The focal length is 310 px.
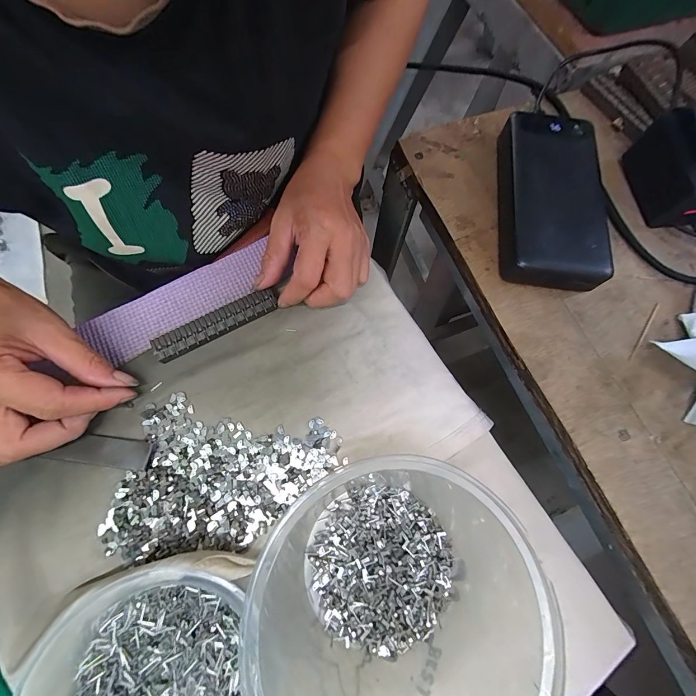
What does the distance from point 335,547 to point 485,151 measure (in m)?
0.35

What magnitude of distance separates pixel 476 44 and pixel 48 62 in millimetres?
2174

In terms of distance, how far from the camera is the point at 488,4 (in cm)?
49.0

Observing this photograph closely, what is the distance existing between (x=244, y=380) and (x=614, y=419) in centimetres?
26.1

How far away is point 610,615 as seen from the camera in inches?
8.39

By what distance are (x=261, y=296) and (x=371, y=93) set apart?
0.648 ft

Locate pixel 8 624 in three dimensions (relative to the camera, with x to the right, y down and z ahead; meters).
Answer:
(-0.182, 0.148, 0.168)

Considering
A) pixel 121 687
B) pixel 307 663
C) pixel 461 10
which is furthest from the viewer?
pixel 461 10

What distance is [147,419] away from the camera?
0.22 meters

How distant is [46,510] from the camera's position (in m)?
0.20

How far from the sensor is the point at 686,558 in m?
0.19

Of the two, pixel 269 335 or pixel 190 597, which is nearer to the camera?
pixel 190 597

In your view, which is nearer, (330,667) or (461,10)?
(330,667)

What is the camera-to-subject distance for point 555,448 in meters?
0.26

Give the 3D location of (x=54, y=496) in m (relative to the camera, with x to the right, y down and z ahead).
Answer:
(-0.187, 0.095, 0.201)

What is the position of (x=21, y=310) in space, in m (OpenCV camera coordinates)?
(-0.198, -0.023, 0.191)

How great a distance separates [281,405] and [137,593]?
130mm

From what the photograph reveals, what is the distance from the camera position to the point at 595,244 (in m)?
0.23

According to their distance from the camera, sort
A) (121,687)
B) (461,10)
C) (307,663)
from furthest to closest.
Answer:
(461,10) > (307,663) > (121,687)

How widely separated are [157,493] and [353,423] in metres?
0.14

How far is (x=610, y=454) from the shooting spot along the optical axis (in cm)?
20.7

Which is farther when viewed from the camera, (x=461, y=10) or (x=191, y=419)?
(x=461, y=10)

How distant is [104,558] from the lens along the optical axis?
195 mm
